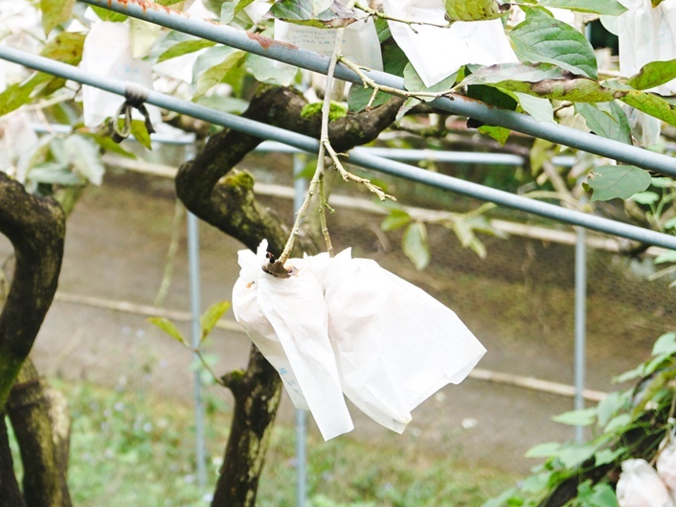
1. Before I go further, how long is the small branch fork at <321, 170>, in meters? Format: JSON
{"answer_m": 0.24}
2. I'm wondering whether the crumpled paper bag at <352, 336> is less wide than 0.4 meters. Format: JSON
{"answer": true}
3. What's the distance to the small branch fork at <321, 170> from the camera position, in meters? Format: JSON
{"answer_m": 1.21}
